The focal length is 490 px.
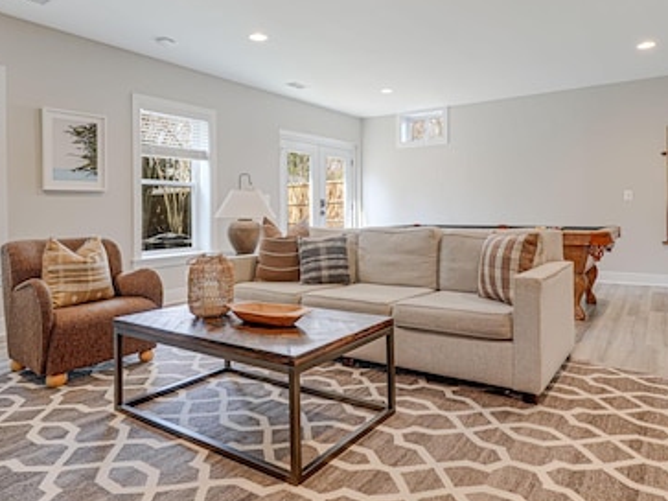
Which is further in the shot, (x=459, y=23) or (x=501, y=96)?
(x=501, y=96)

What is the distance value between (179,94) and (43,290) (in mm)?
3098

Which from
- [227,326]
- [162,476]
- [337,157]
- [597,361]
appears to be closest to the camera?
[162,476]

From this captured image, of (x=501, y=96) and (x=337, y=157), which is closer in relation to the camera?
(x=501, y=96)

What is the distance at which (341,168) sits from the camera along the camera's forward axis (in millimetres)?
8043

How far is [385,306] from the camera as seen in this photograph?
9.56ft

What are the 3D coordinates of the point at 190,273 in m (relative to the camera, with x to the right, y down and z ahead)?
(-0.70, 0.10, 2.53)

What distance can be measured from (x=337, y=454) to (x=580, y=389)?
57.5 inches

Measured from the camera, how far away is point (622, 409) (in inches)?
94.0

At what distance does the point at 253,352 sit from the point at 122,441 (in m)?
0.79

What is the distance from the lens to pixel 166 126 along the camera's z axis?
5.35 metres

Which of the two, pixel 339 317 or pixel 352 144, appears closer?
pixel 339 317

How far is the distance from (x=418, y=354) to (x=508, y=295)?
612 mm

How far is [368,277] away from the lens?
12.0 feet

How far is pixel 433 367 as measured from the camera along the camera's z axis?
2783mm

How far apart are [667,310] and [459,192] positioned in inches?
136

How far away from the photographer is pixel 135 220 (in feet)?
16.5

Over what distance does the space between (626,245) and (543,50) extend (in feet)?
9.52

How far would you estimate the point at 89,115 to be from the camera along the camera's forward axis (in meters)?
4.59

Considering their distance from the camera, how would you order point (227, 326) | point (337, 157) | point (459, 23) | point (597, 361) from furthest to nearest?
point (337, 157), point (459, 23), point (597, 361), point (227, 326)

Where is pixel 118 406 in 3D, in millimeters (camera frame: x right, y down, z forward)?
(-1050, 752, 2599)

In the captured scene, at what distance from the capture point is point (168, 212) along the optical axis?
547 cm

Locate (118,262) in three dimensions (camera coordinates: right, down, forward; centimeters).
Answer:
(-149, 6, 359)
